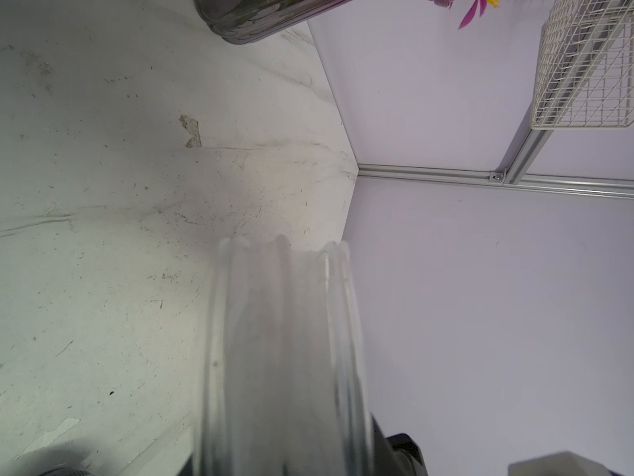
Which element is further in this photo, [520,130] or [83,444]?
[520,130]

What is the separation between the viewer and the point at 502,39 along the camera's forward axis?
44.3 centimetres

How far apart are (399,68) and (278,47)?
26.0 centimetres

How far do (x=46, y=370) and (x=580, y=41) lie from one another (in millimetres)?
667

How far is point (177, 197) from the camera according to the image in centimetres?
26.7

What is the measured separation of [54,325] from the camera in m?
0.186

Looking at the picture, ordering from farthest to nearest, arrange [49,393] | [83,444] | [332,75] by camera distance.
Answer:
[332,75], [83,444], [49,393]

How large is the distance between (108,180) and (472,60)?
56.2 cm

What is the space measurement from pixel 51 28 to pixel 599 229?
96.2cm

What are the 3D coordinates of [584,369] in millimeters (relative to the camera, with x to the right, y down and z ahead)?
(558, 258, 629)

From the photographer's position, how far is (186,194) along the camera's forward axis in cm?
27.7

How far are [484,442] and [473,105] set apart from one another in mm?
682

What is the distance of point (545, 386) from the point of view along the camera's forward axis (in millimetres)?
642

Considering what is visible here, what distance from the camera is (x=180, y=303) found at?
0.292 meters

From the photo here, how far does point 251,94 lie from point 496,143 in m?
0.585

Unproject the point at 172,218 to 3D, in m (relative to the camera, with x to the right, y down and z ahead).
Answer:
(-0.146, -0.018, 0.265)

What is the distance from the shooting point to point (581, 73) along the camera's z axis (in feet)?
1.403

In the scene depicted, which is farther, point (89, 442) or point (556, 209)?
point (556, 209)

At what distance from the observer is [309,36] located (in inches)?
17.96

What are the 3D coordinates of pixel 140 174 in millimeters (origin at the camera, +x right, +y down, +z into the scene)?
(-155, -52, 228)

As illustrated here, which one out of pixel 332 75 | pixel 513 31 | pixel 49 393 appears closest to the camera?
pixel 49 393

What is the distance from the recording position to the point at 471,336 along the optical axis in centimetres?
70.7

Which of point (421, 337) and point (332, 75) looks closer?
point (332, 75)
